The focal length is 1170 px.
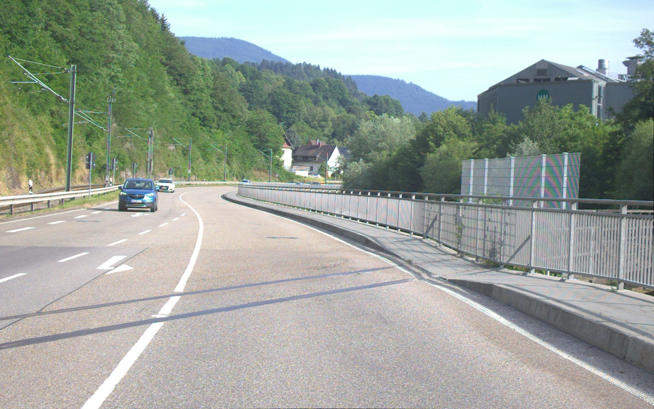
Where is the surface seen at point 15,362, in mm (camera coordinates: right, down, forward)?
(-2676, 1395, 10104)

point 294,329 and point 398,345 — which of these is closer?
point 398,345

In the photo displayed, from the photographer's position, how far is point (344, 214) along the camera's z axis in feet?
146

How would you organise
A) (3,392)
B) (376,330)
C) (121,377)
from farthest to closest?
(376,330) > (121,377) > (3,392)

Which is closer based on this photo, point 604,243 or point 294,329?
point 294,329

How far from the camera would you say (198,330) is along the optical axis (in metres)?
12.3

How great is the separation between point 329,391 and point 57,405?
6.64 feet

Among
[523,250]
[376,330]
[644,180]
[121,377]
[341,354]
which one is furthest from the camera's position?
[644,180]

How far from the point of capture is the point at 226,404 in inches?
329

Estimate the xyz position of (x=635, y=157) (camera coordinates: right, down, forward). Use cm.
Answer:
(2098, -283, 7873)

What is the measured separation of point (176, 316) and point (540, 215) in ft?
28.8

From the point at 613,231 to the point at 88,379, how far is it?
9.16m

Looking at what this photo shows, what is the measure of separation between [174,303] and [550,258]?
24.4 ft

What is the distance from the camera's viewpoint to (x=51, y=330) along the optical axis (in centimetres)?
1195

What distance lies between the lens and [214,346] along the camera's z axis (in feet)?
36.5

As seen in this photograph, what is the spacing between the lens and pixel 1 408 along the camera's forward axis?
26.7 ft

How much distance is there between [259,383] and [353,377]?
83 cm

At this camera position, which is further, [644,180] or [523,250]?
[644,180]

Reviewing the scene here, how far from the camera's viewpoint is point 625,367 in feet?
32.8

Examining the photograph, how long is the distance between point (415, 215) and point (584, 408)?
2541 cm

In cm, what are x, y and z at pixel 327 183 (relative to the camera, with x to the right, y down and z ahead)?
(13, -81, 5691)

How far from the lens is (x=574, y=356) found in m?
10.8

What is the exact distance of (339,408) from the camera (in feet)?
26.8
